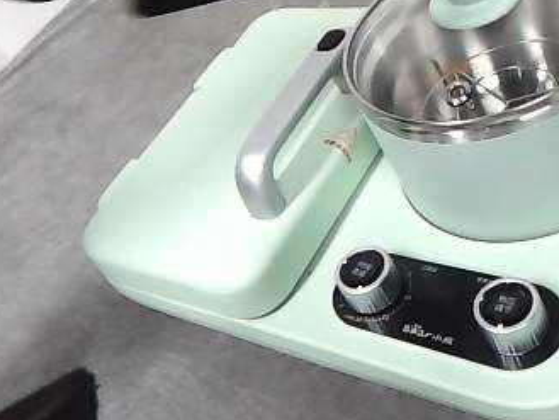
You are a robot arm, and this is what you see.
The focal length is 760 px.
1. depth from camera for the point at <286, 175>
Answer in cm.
Its depth is about 45.7 centimetres.
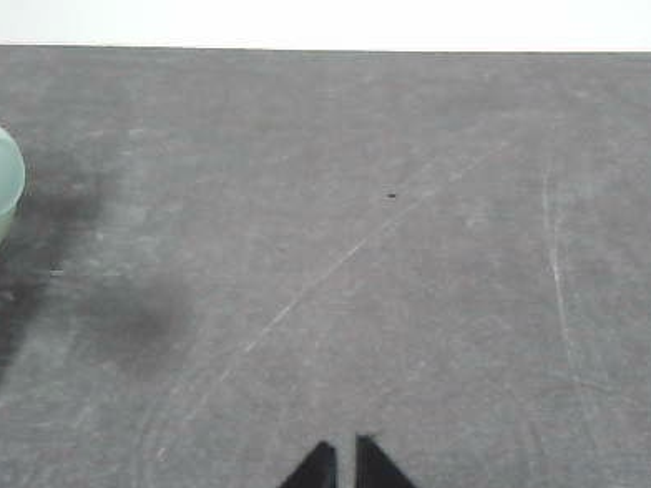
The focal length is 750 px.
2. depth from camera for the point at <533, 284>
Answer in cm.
Its depth is about 37.5 centimetres.
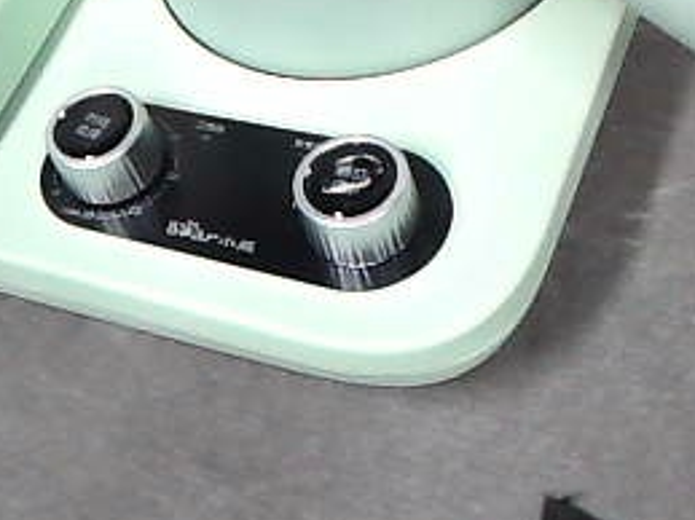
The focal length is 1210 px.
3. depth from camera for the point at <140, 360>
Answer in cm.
Its depth is about 40.5 centimetres.
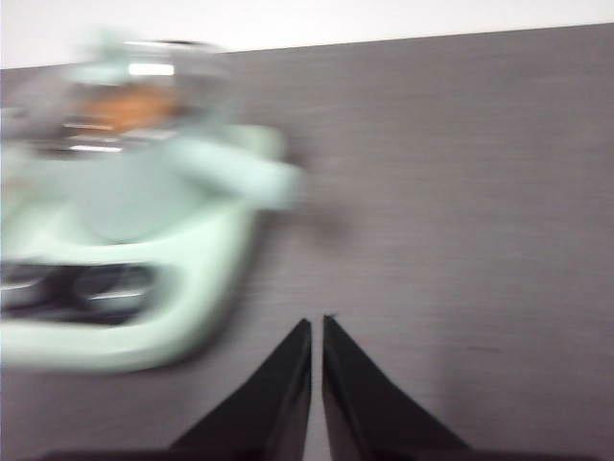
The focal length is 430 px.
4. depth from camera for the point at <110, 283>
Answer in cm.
Its depth is about 27.6 centimetres.
